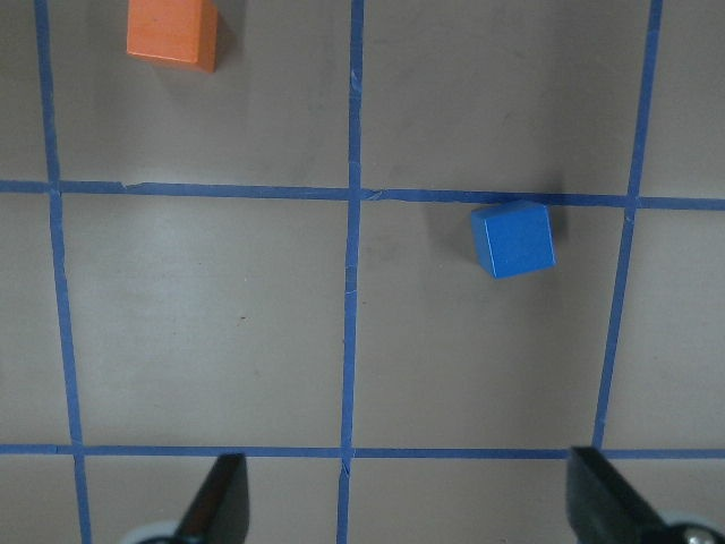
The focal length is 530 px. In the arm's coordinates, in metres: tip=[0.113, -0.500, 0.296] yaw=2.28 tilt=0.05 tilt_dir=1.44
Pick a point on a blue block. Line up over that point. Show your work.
Blue block: at (512, 232)
Going straight down, the gripper lands at: (367, 287)
Error right in the image ≈ 0.108 m
Error up in the image ≈ 0.048 m
Image right, in the arm's axes = (cos(yaw), sin(yaw)) = (cos(2.28), sin(2.28)) = (-0.651, 0.759)
Image up, in the arm's axes = (-sin(yaw), cos(yaw)) = (-0.759, -0.651)
Move = error right × image right + error up × image up = 0.108 × (-0.651, 0.759) + 0.048 × (-0.759, -0.651) = (-0.107, 0.051) m
Target = tip + move = (0.113, -0.500) + (-0.107, 0.051) = (0.006, -0.449) m
Distance to move = √((-0.107)² + 0.051²) = 0.119 m
Already lined up (within 0.02 m)? 0.119 ≥ 0.02, so no
